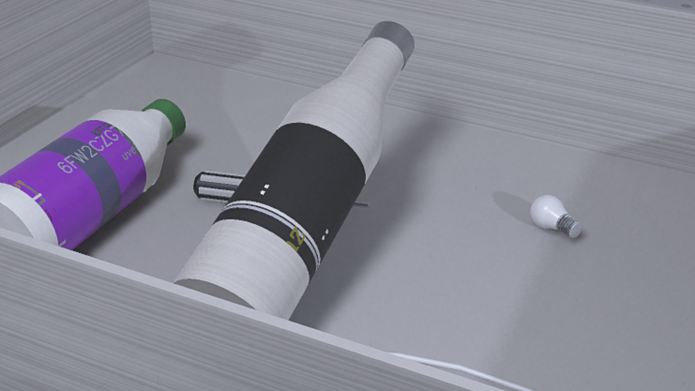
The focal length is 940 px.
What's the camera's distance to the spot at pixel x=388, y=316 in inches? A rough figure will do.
21 inches.
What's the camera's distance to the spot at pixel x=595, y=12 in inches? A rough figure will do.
25 inches.
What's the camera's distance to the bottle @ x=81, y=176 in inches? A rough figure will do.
22 inches.
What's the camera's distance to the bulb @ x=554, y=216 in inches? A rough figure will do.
23 inches.
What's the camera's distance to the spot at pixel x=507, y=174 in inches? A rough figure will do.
26 inches.
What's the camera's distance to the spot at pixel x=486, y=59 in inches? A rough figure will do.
27 inches.
